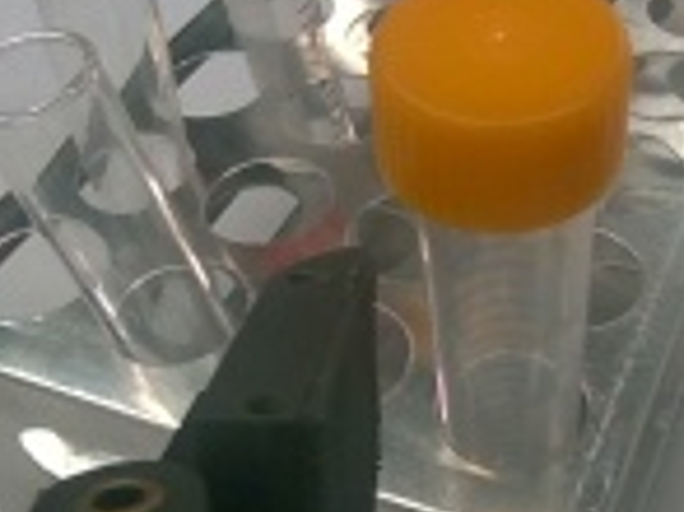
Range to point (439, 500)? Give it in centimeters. 11.5 cm
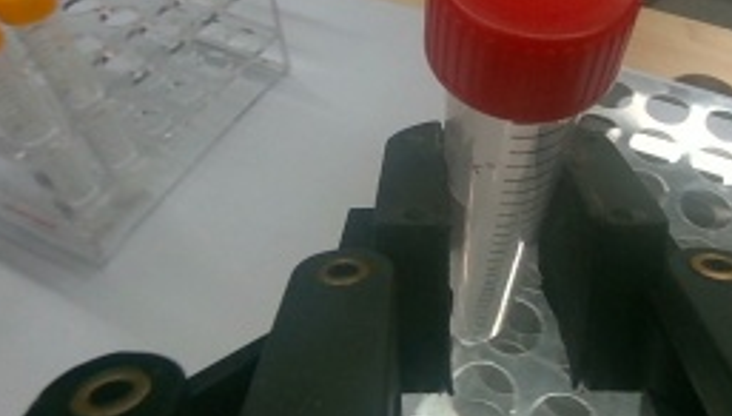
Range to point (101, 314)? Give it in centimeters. 28.9 cm
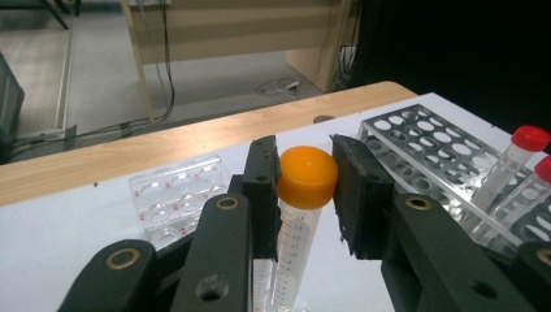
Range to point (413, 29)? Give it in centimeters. 120.7 cm
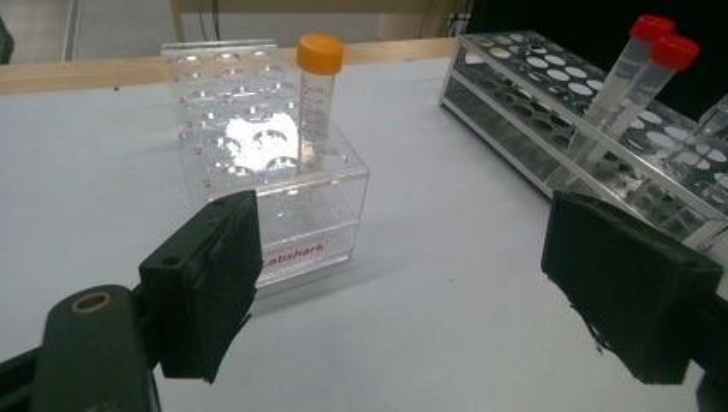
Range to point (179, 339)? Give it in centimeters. 6.6 cm
